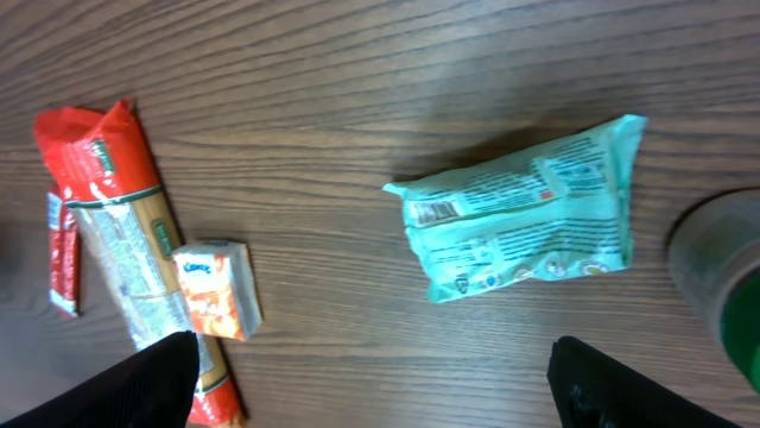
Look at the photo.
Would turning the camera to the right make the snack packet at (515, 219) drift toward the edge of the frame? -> no
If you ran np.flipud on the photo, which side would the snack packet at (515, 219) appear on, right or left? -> right
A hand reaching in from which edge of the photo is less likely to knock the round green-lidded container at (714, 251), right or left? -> left
